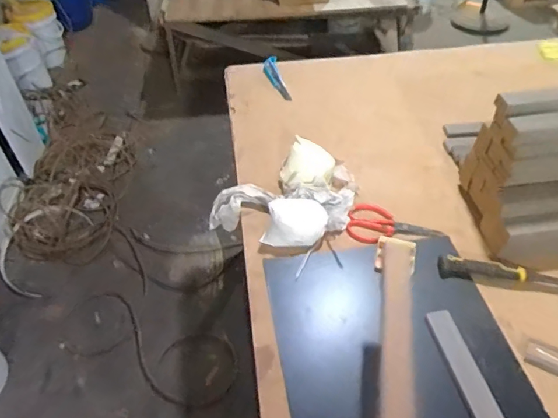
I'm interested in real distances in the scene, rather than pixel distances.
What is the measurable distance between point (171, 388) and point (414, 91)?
1.283 metres

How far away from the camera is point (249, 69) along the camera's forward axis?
1276 mm

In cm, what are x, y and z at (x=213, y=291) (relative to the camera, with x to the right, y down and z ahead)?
(-26.5, 33.1, 180.2)

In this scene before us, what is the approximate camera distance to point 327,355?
2.471 feet

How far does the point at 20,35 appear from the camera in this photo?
1894mm

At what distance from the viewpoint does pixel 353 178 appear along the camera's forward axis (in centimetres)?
98.4

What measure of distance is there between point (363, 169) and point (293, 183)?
0.178 m

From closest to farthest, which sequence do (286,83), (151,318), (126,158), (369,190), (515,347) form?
(515,347)
(369,190)
(286,83)
(151,318)
(126,158)

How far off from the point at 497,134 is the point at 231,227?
55.0 cm

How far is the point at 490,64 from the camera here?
1338 mm

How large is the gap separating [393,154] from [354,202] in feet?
0.637

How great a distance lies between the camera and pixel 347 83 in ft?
4.225

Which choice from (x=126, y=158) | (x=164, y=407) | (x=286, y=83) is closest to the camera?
(x=286, y=83)

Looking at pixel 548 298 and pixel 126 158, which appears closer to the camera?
pixel 548 298

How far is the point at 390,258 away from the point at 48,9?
7.377 feet

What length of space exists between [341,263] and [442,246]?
0.201 m

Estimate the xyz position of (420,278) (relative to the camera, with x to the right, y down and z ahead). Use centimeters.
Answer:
(25.7, 12.6, 82.6)

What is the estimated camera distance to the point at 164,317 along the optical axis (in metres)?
1.778

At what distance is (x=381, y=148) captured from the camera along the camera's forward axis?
1.082 metres

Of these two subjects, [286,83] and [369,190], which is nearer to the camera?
[369,190]

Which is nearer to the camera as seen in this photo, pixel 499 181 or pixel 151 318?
pixel 499 181

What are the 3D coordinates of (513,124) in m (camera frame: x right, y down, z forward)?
(0.406, -0.148, 0.788)

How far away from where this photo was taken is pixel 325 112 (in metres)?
1.192
